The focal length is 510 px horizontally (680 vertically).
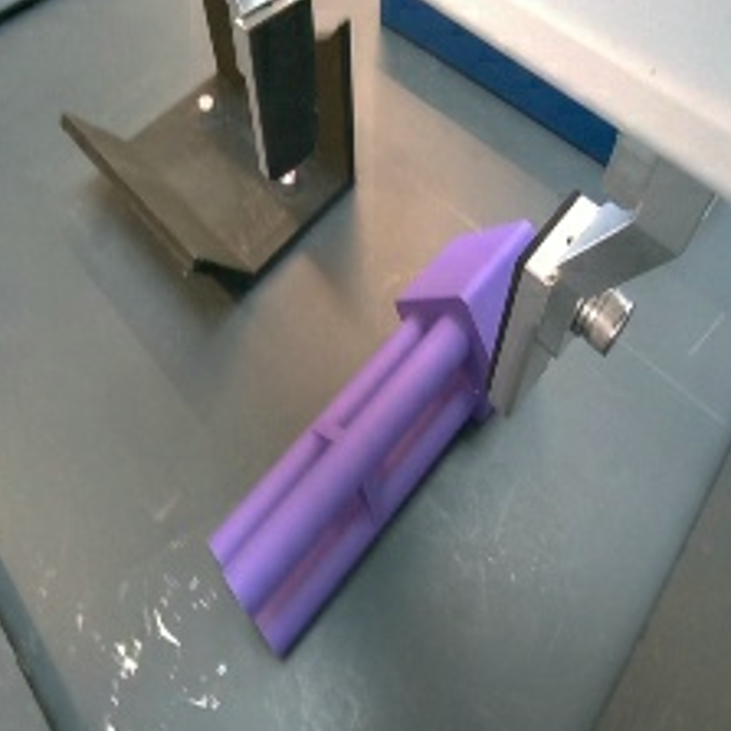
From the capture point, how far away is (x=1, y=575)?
0.677 ft

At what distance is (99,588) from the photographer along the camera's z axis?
0.20 meters

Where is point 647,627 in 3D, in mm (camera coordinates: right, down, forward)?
(102, 71, 185)

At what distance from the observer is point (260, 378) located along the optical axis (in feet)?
0.79

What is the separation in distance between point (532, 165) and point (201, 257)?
19.3 cm

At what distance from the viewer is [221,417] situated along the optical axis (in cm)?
23.4

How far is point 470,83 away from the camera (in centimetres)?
33.2

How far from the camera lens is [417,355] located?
0.635ft

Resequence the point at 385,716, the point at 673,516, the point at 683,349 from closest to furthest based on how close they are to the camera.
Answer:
the point at 385,716, the point at 673,516, the point at 683,349

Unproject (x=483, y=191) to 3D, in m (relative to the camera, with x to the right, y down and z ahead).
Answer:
(0.067, -0.075, 0.290)

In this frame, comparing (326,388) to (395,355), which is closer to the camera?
(395,355)

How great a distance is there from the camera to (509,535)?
0.21m

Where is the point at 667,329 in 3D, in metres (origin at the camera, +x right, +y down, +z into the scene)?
(0.147, -0.013, 0.248)

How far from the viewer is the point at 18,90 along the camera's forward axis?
0.34 m

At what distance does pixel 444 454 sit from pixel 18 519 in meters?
0.18

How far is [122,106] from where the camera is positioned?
13.01 inches

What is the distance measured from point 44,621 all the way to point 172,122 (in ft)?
0.72

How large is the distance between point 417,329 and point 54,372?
17.7cm

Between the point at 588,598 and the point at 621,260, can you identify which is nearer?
the point at 621,260

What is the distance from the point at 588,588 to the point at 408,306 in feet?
0.37

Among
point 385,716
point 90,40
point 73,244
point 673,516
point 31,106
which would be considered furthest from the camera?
point 90,40

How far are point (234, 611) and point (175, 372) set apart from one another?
0.303 ft
